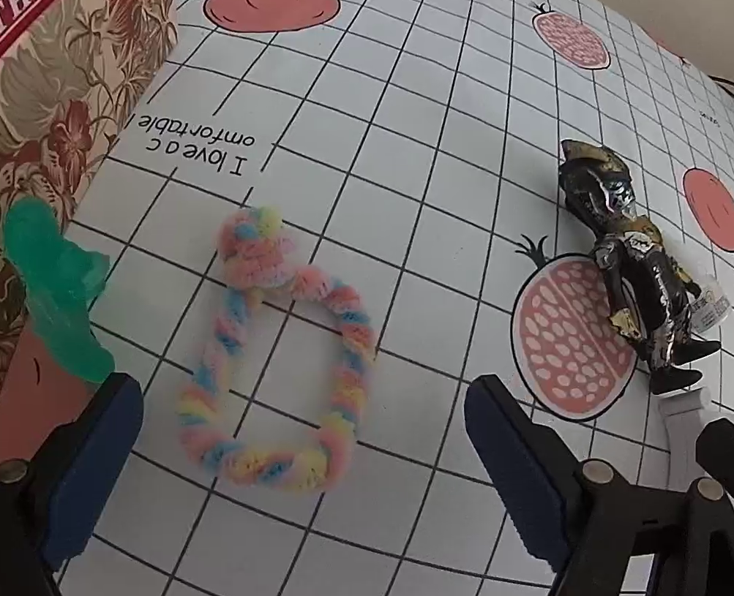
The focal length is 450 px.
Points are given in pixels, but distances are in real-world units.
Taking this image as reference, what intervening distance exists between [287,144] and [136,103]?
6.7 cm

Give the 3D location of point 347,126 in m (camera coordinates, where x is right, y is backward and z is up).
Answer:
(-0.006, -0.170, 0.068)

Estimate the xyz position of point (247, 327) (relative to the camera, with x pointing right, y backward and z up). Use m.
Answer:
(-0.035, -0.130, -0.009)

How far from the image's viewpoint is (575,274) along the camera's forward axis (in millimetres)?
168

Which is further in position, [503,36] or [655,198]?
[503,36]

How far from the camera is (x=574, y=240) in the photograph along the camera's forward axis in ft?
0.574

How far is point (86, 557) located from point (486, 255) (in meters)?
0.165

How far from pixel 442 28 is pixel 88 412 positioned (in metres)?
0.242

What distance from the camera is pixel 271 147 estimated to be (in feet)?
0.520

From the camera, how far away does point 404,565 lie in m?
0.116

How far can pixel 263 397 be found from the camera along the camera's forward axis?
126 millimetres

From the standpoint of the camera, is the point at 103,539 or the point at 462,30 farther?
the point at 462,30

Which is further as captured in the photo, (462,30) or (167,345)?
(462,30)

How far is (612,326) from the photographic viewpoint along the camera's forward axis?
164 millimetres

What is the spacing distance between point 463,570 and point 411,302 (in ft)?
0.292

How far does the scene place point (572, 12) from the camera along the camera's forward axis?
0.270 metres

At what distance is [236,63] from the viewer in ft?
0.564

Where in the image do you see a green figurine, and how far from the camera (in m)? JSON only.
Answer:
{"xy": [56, 288], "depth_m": 0.083}
